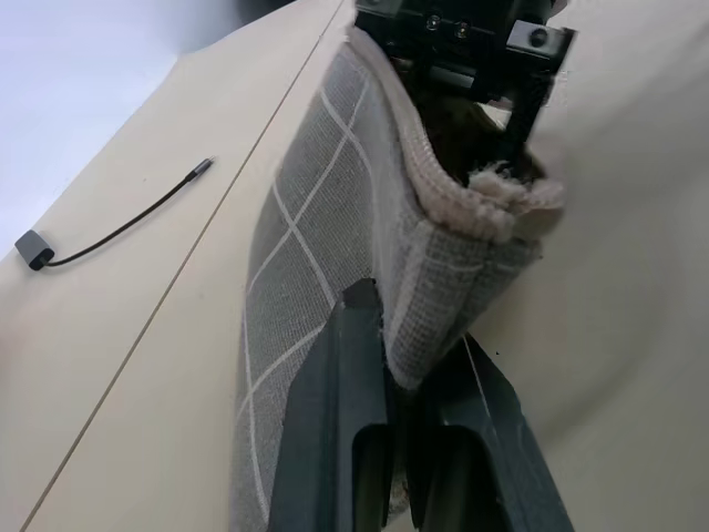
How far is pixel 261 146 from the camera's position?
1.186 feet

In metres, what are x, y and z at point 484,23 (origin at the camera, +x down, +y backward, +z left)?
(-0.067, -0.119, -0.036)

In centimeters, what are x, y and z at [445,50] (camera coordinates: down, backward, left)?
(-6.4, -12.7, -2.7)

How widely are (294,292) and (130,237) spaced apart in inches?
11.53

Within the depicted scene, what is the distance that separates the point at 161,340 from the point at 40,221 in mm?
350

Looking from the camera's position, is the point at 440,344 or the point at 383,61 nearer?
the point at 440,344

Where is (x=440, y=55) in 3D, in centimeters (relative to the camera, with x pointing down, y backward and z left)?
(-6.3, -12.9, -2.6)

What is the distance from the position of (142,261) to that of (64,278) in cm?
10.0

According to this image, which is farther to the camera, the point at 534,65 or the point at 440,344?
the point at 534,65

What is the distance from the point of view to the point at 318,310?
11.6 centimetres

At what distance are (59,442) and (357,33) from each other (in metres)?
0.257

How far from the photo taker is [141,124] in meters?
0.585

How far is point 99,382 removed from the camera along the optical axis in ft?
0.837

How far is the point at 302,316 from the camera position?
11.9 cm

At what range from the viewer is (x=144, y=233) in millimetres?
354

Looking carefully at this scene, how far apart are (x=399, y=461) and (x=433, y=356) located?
0.020 meters

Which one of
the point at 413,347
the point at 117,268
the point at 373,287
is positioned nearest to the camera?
the point at 413,347

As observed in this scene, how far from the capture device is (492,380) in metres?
0.064

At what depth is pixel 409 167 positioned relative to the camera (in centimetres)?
6.4

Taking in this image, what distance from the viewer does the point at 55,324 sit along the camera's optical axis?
322mm

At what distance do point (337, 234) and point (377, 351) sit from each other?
58mm

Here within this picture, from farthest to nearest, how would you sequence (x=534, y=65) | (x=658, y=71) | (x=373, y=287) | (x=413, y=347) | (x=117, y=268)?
(x=117, y=268), (x=658, y=71), (x=534, y=65), (x=373, y=287), (x=413, y=347)
